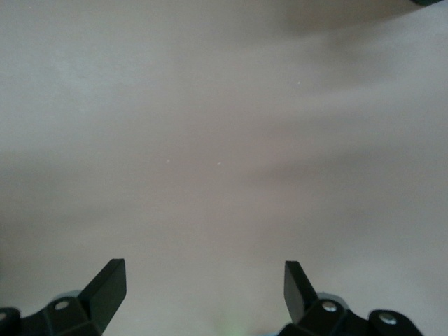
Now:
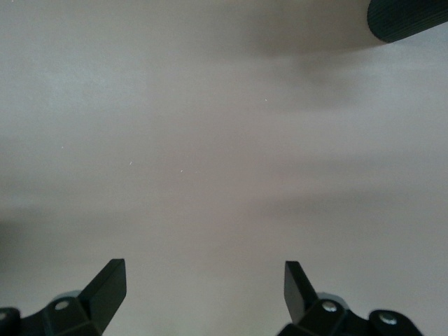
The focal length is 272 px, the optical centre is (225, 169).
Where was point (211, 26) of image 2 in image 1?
[238, 10]
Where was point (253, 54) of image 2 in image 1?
[283, 35]
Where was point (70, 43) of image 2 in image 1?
[93, 44]
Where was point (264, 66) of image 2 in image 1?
[295, 47]
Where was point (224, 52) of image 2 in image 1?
[253, 36]
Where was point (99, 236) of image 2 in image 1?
[144, 235]
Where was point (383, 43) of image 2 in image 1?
[420, 7]
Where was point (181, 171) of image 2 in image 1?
[219, 163]
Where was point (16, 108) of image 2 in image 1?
[48, 118]
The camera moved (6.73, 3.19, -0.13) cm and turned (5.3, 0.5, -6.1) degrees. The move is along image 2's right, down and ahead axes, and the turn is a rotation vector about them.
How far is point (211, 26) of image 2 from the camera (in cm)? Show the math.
Same point in image 1: (238, 10)
Lens distortion: small
Corrected for the turn = (238, 10) rotated by (-5.3, -0.5, 6.1) degrees = (250, 44)
Parallax in x = 250 - 211 = 39 px
Pixels from centre = 250 - 225 = 25 px
Depth = (focal length * move right - pixels from centre * move ahead) / parallax = (272 * 6.73 - 25 * (-0.13)) / 39 = (1830.56 - (-3.25)) / 39 = 1833.81 / 39 = 47.0 cm
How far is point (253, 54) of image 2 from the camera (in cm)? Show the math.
Same point in image 1: (283, 35)
Lens distortion: small
Corrected for the turn = (283, 35) rotated by (-5.3, -0.5, 6.1) degrees = (290, 72)
Parallax in x = 290 - 253 = 37 px
Pixels from centre = 290 - 225 = 65 px
Depth = (focal length * move right - pixels from centre * move ahead) / parallax = (272 * 6.73 - 65 * (-0.13)) / 37 = (1830.56 - (-8.45)) / 37 = 1839.01 / 37 = 49.7 cm
